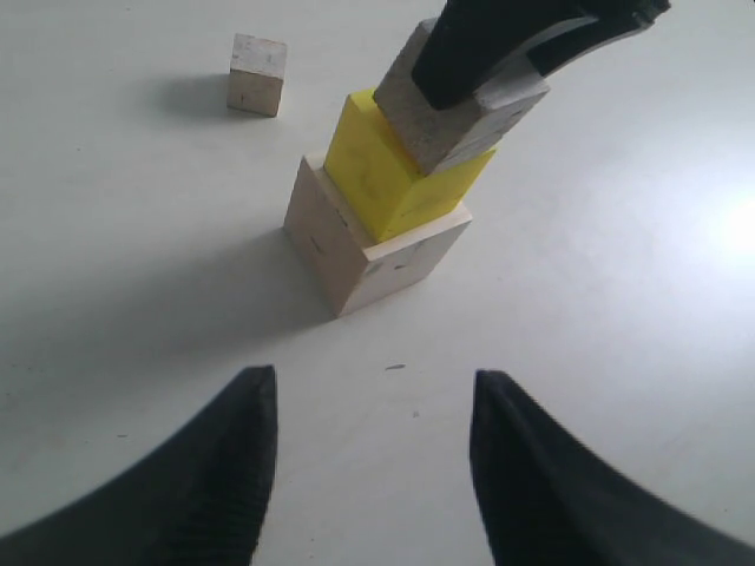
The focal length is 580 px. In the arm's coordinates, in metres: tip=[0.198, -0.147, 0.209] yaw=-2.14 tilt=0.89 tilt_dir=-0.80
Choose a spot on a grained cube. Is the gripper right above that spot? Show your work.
Grained cube: pixel (441, 138)
Where the gripper would land: (259, 514)
Error right in the image ≈ 0.049 m
Error up in the image ≈ 0.141 m
Image right, in the arm's axes = (cos(yaw), sin(yaw)) = (cos(-2.14), sin(-2.14)) = (-0.539, -0.842)
Image up, in the arm's axes = (-sin(yaw), cos(yaw)) = (0.842, -0.539)
Move = error right · image right + error up · image up = 0.049 · (-0.539, -0.842) + 0.141 · (0.842, -0.539) = (0.092, -0.117) m
Goal = tip + move = (0.198, -0.147) + (0.092, -0.117) = (0.290, -0.264) m
Length of the move = √(0.092² + (-0.117)²) = 0.149 m
Lined up (within 0.02 m)? 0.149 ≥ 0.02, so no
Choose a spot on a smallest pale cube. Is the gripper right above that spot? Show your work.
Smallest pale cube: pixel (257, 61)
Where the gripper would land: (259, 514)
Error right in the image ≈ -0.033 m
Error up in the image ≈ 0.300 m
Image right, in the arm's axes = (cos(yaw), sin(yaw)) = (cos(-2.14), sin(-2.14)) = (-0.539, -0.842)
Image up, in the arm's axes = (-sin(yaw), cos(yaw)) = (0.842, -0.539)
Move = error right · image right + error up · image up = -0.033 · (-0.539, -0.842) + 0.300 · (0.842, -0.539) = (0.270, -0.134) m
Goal = tip + move = (0.198, -0.147) + (0.270, -0.134) = (0.468, -0.281) m
Length of the move = √(0.270² + (-0.134)²) = 0.301 m
Lined up (within 0.02 m)? 0.301 ≥ 0.02, so no
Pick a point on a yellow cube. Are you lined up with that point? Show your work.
Yellow cube: pixel (371, 168)
Where the gripper would land: (259, 514)
Error right in the image ≈ 0.030 m
Error up in the image ≈ 0.156 m
Image right, in the arm's axes = (cos(yaw), sin(yaw)) = (cos(-2.14), sin(-2.14)) = (-0.539, -0.842)
Image up, in the arm's axes = (-sin(yaw), cos(yaw)) = (0.842, -0.539)
Move = error right · image right + error up · image up = 0.030 · (-0.539, -0.842) + 0.156 · (0.842, -0.539) = (0.115, -0.109) m
Goal = tip + move = (0.198, -0.147) + (0.115, -0.109) = (0.313, -0.256) m
Length of the move = √(0.115² + (-0.109)²) = 0.158 m
Lined up (within 0.02 m)? 0.158 ≥ 0.02, so no
